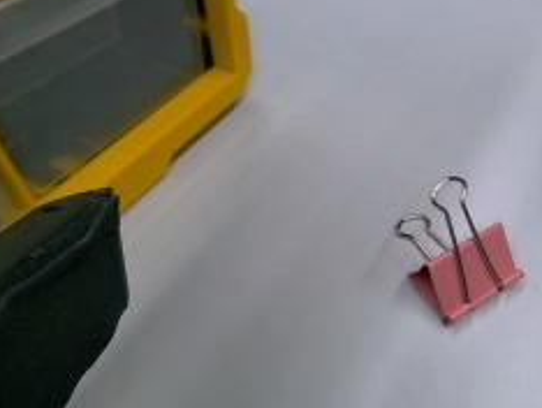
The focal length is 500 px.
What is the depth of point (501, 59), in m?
0.337
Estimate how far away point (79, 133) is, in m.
0.215
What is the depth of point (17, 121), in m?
0.186
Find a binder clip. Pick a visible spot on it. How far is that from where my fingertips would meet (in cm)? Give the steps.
Where the fingertips would meet: at (380, 213), depth ~ 11.2 cm
Binder clip: at (464, 277), depth ~ 20.6 cm
Forward = object depth - fingertip depth = 20.6 - 11.2 = 9.4 cm
Right of the fingertips ~ 4.3 cm
Down from the fingertips ~ 2.8 cm
Distance = sqrt(forward**2 + right**2 + down**2) = sqrt(9.4**2 + 4.3**2 + 2.8**2) = 10.7 cm
